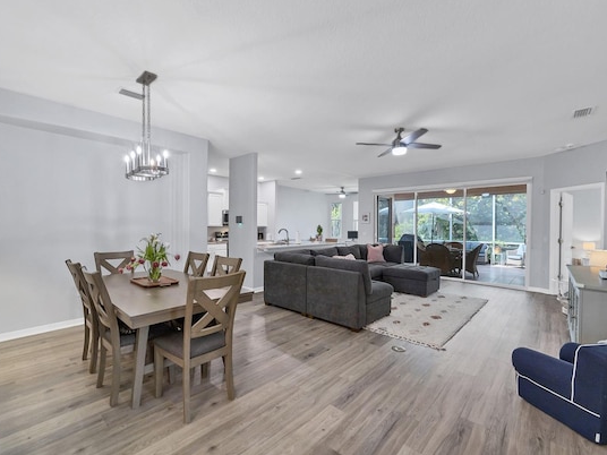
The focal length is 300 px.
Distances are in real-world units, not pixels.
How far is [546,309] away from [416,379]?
3.66 meters

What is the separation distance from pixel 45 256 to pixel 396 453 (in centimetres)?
419

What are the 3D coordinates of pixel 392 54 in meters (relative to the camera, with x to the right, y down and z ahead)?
(0.73, -1.43, 2.49)

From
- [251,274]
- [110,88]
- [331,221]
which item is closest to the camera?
[110,88]

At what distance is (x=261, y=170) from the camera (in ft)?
24.6

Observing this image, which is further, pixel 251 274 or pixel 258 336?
pixel 251 274

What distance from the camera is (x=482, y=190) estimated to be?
7.20 meters

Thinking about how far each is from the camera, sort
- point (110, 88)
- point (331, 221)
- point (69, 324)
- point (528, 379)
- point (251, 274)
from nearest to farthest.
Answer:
point (528, 379), point (110, 88), point (69, 324), point (251, 274), point (331, 221)

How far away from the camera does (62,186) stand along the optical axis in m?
3.61

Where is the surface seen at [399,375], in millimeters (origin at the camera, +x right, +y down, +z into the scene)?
(861, 1344, 2746)

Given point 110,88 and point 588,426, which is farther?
point 110,88

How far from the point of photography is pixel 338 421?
2083mm

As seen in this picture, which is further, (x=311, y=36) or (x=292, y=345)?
(x=292, y=345)

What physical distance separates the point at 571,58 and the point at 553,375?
2.52 m

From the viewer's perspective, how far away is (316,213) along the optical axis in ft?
38.6

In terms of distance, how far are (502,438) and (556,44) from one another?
2869mm

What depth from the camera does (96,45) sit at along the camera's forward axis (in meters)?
2.30

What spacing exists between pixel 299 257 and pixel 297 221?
20.9ft

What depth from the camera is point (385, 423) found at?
2082mm

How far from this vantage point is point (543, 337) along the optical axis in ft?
12.1

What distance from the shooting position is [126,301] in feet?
7.15

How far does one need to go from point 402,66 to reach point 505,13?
795 millimetres

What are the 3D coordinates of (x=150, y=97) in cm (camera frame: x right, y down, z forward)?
(-172, -144, 324)
